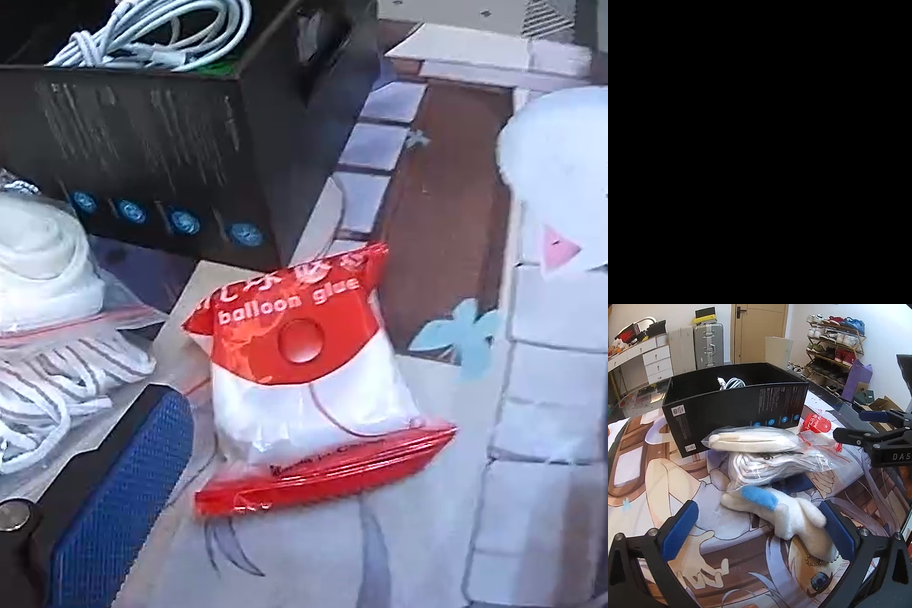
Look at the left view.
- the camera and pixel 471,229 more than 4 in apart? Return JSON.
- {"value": true}
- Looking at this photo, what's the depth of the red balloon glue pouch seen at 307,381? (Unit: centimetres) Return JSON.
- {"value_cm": 13.6}
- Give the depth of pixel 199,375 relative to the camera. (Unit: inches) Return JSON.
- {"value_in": 6.6}
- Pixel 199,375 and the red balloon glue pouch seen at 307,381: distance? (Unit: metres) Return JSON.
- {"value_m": 0.044}
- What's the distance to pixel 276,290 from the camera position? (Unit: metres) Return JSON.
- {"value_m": 0.150}
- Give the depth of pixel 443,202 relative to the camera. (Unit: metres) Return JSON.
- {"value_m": 0.192}
